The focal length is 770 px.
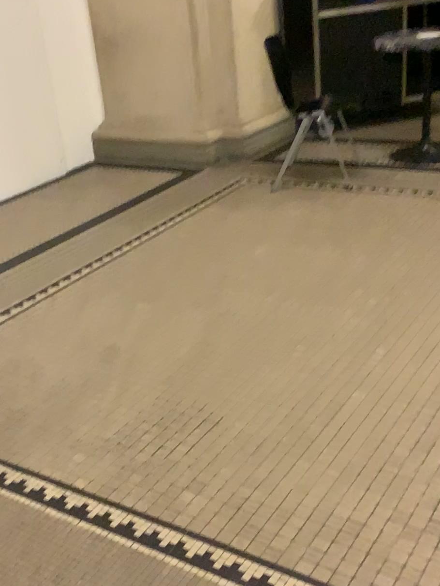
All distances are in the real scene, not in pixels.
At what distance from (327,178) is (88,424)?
2813 mm

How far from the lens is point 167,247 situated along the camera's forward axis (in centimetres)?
395

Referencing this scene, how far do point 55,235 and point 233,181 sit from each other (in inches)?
50.2

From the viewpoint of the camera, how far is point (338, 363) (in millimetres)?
2709

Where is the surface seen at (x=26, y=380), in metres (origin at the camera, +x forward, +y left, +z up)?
(2.78, 0.71, -0.32)

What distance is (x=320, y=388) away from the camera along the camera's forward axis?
2565 mm

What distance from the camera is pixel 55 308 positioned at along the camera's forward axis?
3362 millimetres

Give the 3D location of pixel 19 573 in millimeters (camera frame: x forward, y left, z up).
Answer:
(1874, 500, -698)

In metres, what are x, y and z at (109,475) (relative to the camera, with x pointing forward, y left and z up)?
(2.22, 0.32, -0.53)

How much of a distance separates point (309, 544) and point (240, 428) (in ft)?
1.81

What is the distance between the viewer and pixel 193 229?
165 inches

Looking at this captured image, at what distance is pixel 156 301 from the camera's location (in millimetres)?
3333

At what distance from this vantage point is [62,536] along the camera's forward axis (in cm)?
199

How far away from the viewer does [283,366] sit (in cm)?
272

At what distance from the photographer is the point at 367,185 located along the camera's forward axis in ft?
15.1
